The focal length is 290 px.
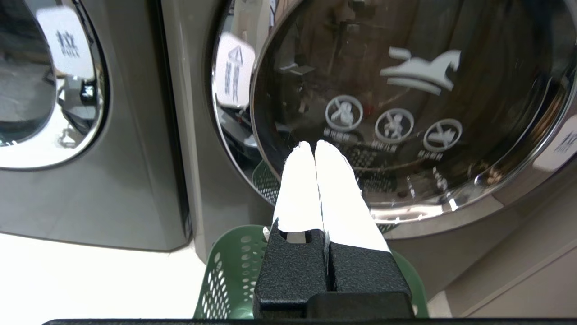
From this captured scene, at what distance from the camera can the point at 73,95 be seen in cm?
45.6

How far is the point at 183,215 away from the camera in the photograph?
0.743 m

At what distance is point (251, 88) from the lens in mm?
391

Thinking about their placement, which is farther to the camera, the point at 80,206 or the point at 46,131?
the point at 80,206

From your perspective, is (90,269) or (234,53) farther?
(90,269)

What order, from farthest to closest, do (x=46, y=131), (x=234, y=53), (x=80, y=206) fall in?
(x=80, y=206) → (x=46, y=131) → (x=234, y=53)

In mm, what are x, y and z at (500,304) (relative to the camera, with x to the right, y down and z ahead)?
(520, 347, 719)

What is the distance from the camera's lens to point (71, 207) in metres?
0.670

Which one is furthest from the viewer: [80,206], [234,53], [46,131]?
[80,206]

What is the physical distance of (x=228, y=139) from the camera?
1.497 ft

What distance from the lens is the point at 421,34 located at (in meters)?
0.330

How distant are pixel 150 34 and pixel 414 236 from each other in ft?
1.856

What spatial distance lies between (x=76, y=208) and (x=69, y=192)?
60 millimetres

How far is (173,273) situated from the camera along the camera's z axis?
0.763 meters

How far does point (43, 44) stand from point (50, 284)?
59.7 cm

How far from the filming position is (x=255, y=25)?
0.336m

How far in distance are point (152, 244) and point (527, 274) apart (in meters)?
0.903

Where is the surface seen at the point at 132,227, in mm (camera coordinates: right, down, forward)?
(-398, 156, 721)

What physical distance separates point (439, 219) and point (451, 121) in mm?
194

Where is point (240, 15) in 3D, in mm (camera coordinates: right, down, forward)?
(-59, -171, 331)

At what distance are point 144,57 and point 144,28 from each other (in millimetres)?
44

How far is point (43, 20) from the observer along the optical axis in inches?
15.01

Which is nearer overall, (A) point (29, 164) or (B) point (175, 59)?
(B) point (175, 59)
